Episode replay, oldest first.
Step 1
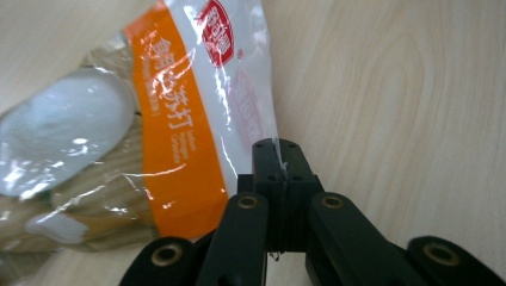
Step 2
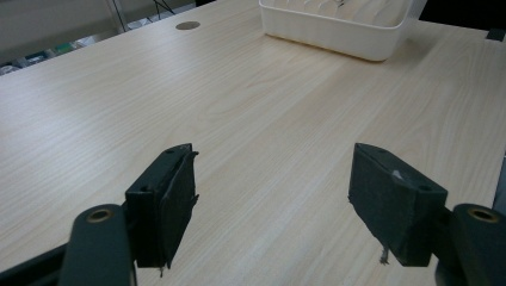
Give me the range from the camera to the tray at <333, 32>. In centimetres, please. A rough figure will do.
37
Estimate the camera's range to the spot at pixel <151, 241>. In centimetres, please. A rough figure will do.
7
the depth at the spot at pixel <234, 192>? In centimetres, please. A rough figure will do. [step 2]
22
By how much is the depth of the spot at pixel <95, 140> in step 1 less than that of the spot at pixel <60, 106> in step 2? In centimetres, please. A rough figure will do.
19
